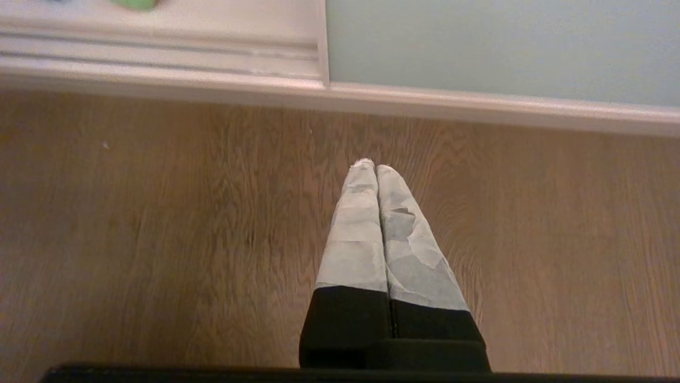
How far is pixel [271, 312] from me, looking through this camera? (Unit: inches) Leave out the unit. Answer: 23.8
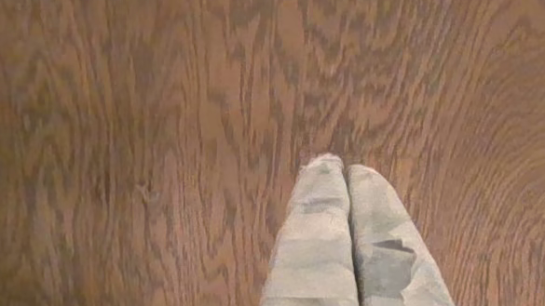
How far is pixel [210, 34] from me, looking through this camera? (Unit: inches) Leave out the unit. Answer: 21.5
